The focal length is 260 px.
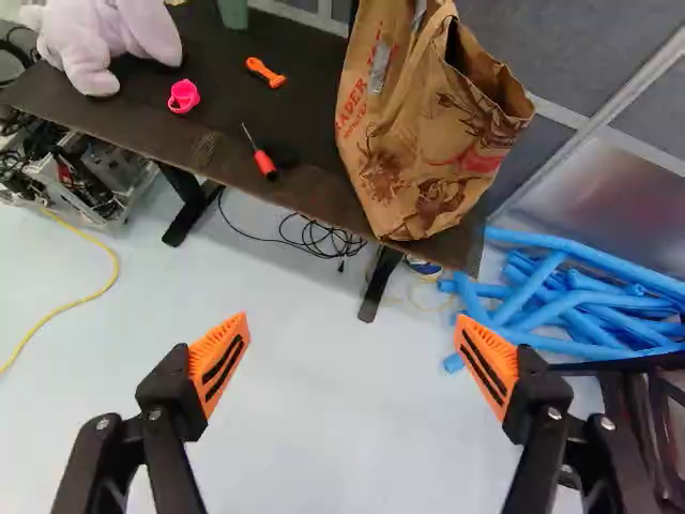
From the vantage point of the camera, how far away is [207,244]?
3.644 ft

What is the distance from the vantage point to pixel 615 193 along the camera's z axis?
2.985 feet

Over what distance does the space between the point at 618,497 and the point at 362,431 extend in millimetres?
1002

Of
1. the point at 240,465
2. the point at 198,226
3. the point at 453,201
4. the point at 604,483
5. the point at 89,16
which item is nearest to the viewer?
the point at 604,483

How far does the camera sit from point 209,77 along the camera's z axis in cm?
59.9

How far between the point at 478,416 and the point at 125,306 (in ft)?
4.73

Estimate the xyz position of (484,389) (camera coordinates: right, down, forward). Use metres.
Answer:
(0.073, 0.067, 0.142)

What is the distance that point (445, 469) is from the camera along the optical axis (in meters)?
0.92

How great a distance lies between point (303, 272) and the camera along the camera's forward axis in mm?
1133

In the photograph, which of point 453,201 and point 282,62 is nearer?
point 453,201

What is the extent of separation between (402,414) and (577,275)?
38.40 inches

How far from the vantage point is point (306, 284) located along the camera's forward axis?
3.653ft

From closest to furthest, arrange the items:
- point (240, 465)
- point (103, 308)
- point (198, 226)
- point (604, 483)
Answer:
1. point (604, 483)
2. point (240, 465)
3. point (103, 308)
4. point (198, 226)

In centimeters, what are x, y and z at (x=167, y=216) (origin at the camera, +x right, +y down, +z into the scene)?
(-82.6, -23.1, 112.8)

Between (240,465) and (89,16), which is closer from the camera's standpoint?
(89,16)

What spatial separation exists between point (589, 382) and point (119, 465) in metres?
1.64

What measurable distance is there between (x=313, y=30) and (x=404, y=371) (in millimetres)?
1212

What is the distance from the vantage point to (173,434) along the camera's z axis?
0.10m

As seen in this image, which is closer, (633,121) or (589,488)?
(589,488)

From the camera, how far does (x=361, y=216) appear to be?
0.50m

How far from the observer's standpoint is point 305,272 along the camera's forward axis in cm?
113.4

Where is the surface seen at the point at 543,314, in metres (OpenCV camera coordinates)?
(0.783, 0.188, 1.040)

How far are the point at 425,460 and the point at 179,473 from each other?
109.9 centimetres
